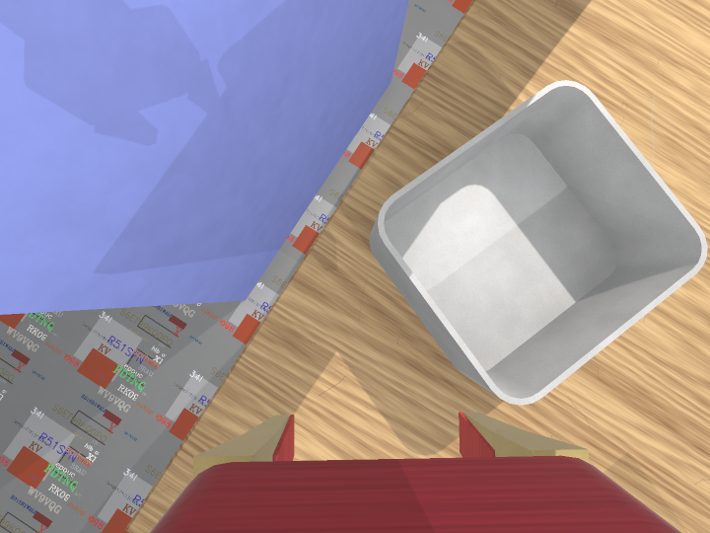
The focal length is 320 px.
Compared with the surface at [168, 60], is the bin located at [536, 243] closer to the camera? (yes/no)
yes

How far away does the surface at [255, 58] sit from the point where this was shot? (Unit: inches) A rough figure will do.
17 inches

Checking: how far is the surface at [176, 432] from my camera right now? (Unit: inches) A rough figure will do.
41 inches

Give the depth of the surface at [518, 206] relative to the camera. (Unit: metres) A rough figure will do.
0.21 metres

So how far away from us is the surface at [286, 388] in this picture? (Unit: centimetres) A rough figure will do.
20 centimetres

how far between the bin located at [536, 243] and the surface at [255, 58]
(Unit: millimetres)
437 millimetres

